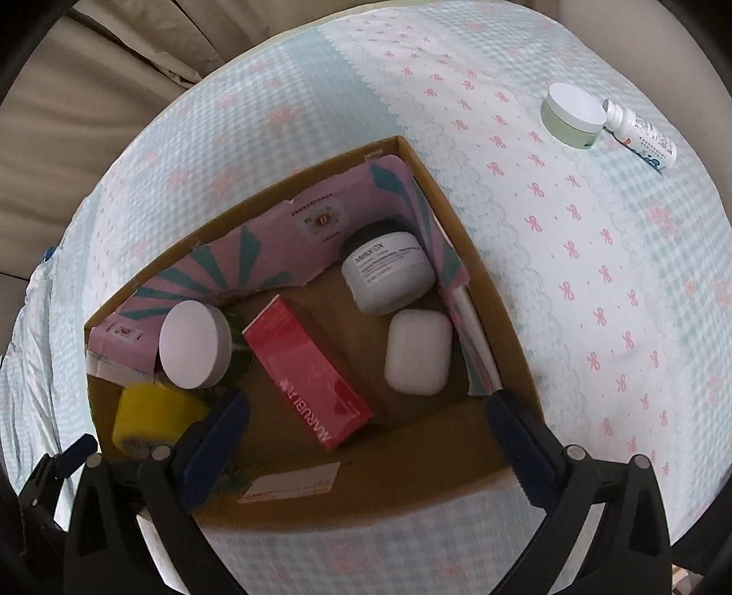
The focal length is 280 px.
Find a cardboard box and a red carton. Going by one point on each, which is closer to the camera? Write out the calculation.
Cardboard box: at (443, 455), depth ≈ 11.4 cm
Red carton: at (319, 383), depth ≈ 17.2 cm
Comparison: 11.4 < 17.2
Closer: cardboard box
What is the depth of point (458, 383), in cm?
18.0
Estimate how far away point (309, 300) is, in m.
0.21
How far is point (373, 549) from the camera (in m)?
0.17
